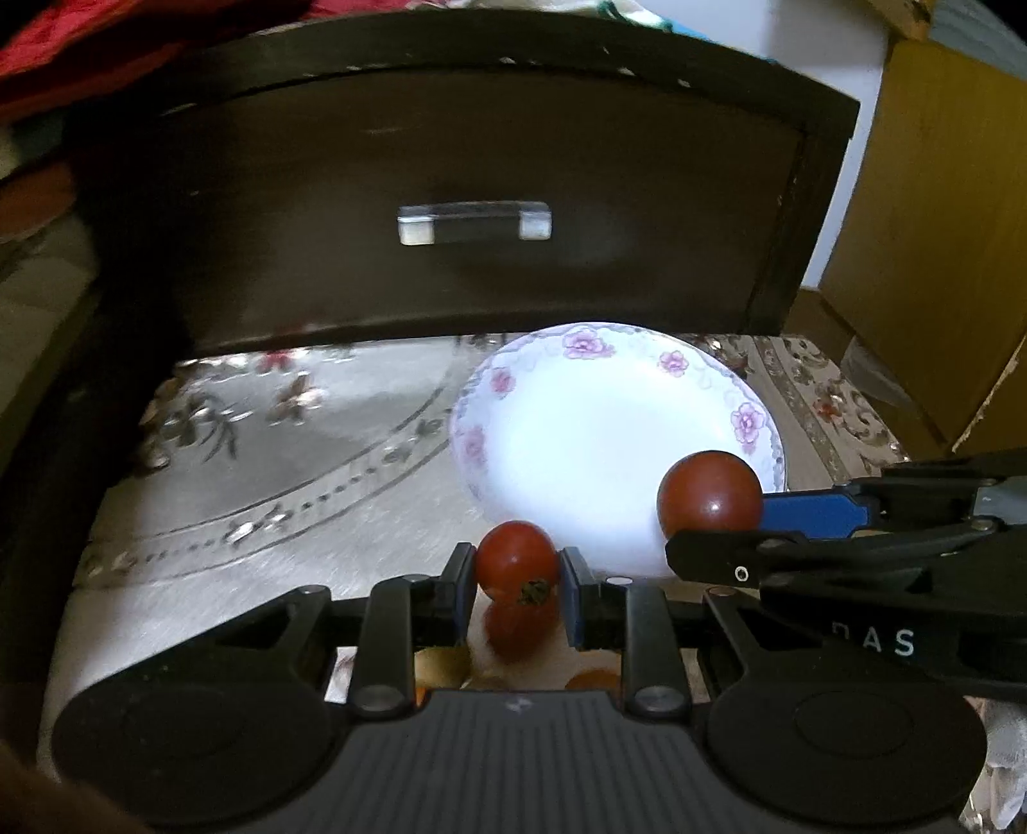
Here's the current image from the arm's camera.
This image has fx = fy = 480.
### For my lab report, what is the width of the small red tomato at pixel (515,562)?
0.024m

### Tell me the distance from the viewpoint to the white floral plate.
0.273m

